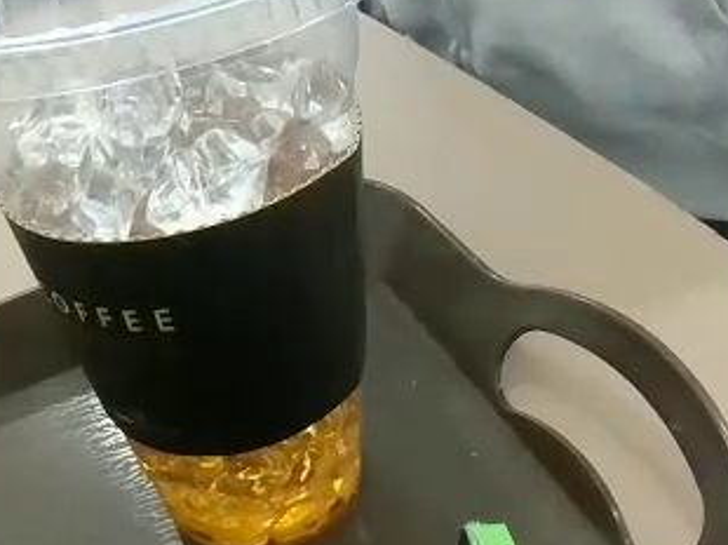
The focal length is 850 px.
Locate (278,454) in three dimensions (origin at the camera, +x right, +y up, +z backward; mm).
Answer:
(-19, -40, -185)

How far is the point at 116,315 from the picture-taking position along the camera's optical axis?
0.151 m

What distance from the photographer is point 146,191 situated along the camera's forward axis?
0.437 ft

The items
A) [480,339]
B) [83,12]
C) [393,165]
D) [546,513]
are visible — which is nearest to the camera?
[83,12]

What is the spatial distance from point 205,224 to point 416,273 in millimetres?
151

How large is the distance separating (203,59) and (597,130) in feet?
1.334

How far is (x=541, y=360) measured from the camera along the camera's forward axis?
0.847 feet

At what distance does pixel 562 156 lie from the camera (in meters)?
0.359

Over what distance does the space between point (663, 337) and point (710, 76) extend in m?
0.218

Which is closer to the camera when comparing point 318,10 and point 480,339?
point 318,10

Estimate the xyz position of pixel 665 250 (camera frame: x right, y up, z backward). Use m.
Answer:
(0.111, 0.008, -0.299)

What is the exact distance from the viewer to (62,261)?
0.477 ft

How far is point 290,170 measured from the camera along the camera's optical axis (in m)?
0.142

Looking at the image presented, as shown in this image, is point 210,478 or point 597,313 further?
point 597,313

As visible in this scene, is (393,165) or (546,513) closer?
(546,513)

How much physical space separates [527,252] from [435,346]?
61mm

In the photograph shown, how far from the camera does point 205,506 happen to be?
0.645 feet

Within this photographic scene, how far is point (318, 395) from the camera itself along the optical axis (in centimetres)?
18.1

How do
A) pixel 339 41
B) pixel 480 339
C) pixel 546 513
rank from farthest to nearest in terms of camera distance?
1. pixel 480 339
2. pixel 546 513
3. pixel 339 41

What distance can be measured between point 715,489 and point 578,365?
0.248 ft

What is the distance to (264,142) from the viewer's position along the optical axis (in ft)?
0.446

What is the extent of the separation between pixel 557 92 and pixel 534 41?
35 mm

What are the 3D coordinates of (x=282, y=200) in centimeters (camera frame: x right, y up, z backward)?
(-1.4, 1.2, -14.4)
